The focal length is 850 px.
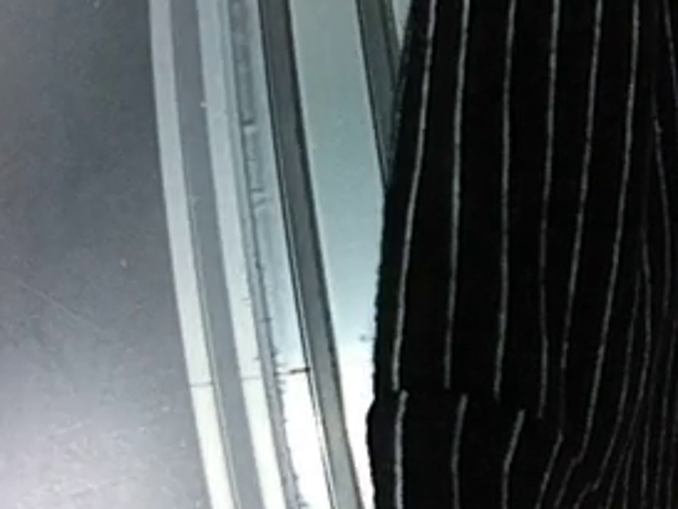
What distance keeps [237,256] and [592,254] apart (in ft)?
0.486

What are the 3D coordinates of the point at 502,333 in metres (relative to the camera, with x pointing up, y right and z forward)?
(-0.008, 0.016, 0.082)

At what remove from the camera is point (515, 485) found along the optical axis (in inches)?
3.11

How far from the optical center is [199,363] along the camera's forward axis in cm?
22.9

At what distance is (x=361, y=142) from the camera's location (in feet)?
0.677

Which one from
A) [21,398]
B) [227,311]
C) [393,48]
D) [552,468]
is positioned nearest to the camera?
[552,468]

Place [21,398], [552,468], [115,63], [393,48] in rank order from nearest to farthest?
[552,468] < [393,48] < [115,63] < [21,398]

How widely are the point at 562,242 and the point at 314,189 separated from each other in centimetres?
13.4

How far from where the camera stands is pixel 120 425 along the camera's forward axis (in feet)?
0.808

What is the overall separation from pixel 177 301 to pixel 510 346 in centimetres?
16.3

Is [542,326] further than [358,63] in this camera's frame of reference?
No

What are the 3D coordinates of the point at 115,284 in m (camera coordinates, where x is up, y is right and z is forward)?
(-0.009, -0.066, 0.248)

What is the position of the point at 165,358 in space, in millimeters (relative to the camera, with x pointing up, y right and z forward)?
(-29, -49, 236)

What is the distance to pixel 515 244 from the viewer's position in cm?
8.3

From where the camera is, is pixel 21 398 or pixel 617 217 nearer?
pixel 617 217

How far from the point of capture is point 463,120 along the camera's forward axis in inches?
3.29

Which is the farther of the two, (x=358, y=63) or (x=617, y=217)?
(x=358, y=63)

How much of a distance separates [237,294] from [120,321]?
46 millimetres

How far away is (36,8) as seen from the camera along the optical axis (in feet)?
0.908

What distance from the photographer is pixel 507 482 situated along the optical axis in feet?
0.259

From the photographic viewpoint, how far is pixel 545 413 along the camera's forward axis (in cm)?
8.2

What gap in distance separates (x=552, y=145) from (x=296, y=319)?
138mm

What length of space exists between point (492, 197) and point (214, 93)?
0.157m
